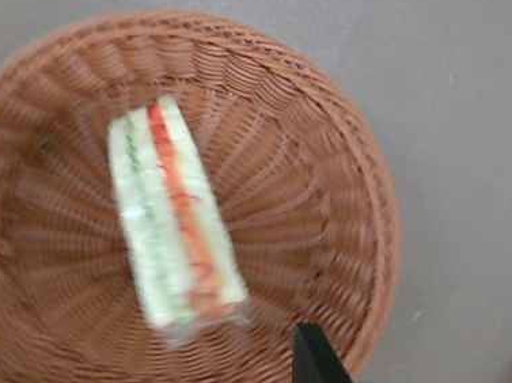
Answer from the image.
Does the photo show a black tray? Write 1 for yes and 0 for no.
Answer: 0
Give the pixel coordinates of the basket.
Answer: [15, 236]
